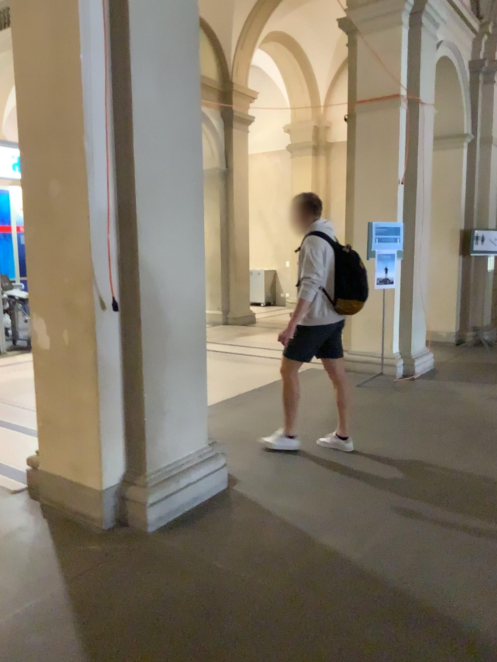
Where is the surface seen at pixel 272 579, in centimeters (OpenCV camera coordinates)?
(10, 116, 254)

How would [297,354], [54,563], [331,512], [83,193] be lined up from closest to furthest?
[54,563] → [83,193] → [331,512] → [297,354]

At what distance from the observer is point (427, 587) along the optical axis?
2459 mm

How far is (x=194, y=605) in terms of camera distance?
2.36 m

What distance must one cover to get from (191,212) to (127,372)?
1003 mm

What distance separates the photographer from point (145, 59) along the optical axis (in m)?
2.81

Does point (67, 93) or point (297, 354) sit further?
point (297, 354)

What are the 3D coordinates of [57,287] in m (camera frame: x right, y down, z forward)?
(-1.05, -0.23, 3.00)

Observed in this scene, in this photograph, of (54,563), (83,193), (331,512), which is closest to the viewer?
(54,563)

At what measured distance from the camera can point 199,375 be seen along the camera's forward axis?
3395 millimetres

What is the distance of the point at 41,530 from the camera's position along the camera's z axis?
9.94 ft

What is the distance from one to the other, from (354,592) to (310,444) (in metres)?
1.80

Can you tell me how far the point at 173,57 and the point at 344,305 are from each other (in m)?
1.92

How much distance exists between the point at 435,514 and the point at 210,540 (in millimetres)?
1289

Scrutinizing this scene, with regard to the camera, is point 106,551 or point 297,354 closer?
point 106,551

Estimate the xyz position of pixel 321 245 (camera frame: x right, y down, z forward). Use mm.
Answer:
(503, -588, 3867)

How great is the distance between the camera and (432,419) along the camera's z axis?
15.6 ft

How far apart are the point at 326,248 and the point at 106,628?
8.72ft

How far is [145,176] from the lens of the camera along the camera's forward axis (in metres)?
2.88

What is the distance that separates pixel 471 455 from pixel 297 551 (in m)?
1.84

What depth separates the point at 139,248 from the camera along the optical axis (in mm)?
2904

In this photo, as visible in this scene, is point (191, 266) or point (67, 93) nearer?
point (67, 93)

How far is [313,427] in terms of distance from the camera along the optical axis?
4570 mm
